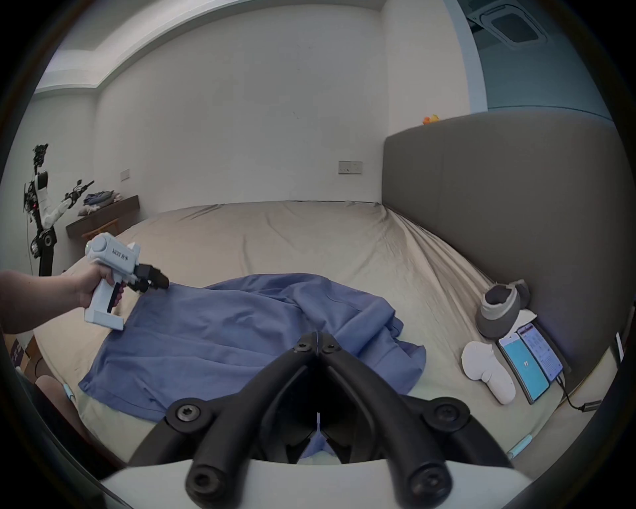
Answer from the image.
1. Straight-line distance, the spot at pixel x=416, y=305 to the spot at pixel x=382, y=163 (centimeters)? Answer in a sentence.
Measured in 3D, the distance from the spot at pixel x=416, y=305 to the spot at pixel x=382, y=163 is 121.6 centimeters.
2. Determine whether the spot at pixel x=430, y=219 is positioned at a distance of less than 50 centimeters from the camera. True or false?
False.
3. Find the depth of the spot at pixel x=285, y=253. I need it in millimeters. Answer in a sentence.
The distance between the lens and the spot at pixel x=285, y=253 is 574 millimeters.
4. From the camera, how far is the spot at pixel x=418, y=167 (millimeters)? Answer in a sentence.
In this image, the depth of the spot at pixel x=418, y=167 is roughly 744 millimeters.
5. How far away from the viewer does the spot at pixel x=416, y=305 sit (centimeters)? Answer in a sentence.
Along the camera's viewing axis, the spot at pixel x=416, y=305 is 34.8 centimeters out.
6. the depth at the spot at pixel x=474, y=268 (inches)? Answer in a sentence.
The camera is separated from the spot at pixel x=474, y=268 by 17.5 inches.
